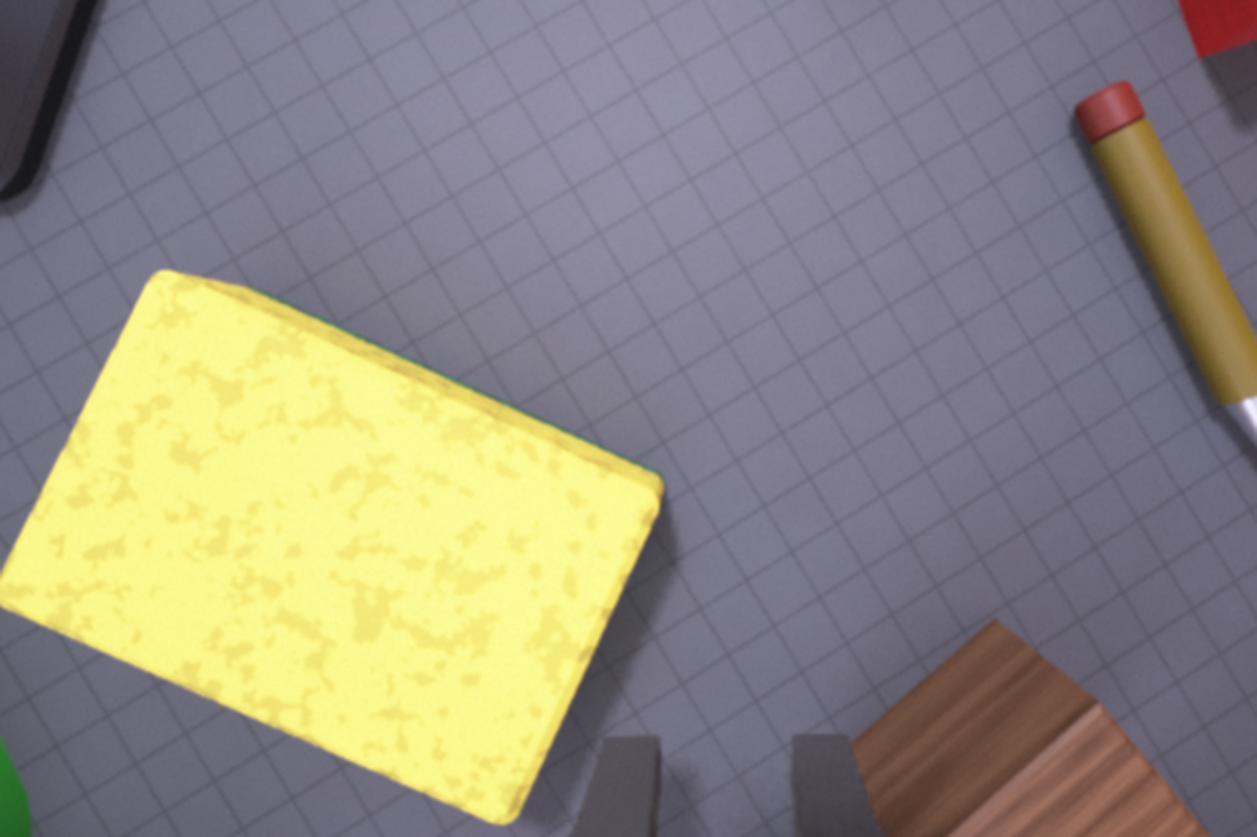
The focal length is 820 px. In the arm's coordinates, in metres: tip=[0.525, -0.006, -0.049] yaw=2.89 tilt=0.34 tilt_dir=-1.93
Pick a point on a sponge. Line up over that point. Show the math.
Sponge: at (333, 541)
Spot straight below the gripper: (717, 658)
Gap right in the image ≈ -0.070 m
Gap up in the image ≈ 0.034 m
Image right, in the arm's axes = (cos(yaw), sin(yaw)) = (cos(2.89), sin(2.89)) = (-0.969, 0.249)
Image up, in the arm's axes = (-sin(yaw), cos(yaw)) = (-0.249, -0.969)
Move = gap right · image right + gap up · image up = -0.070 · (-0.969, 0.249) + 0.034 · (-0.249, -0.969) = (0.059, -0.050) m
Target = tip + move = (0.525, -0.006) + (0.059, -0.050) = (0.584, -0.056) m
Distance to move = √(0.059² + (-0.050)²) = 0.077 m
Already lined up (within 0.02 m)? 0.077 ≥ 0.02, so no
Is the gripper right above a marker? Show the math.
Marker: at (1185, 267)
Spot straight below the gripper: (717, 658)
Gap right in the image ≈ 0.103 m
Gap up in the image ≈ 0.086 m
Image right, in the arm's axes = (cos(yaw), sin(yaw)) = (cos(2.89), sin(2.89)) = (-0.969, 0.249)
Image up, in the arm's axes = (-sin(yaw), cos(yaw)) = (-0.249, -0.969)
Move = gap right · image right + gap up · image up = 0.103 · (-0.969, 0.249) + 0.086 · (-0.249, -0.969) = (-0.121, -0.058) m
Target = tip + move = (0.525, -0.006) + (-0.121, -0.058) = (0.404, -0.064) m
Distance to move = √((-0.121)² + (-0.058)²) = 0.134 m
Lined up (within 0.02 m)? 0.134 ≥ 0.02, so no
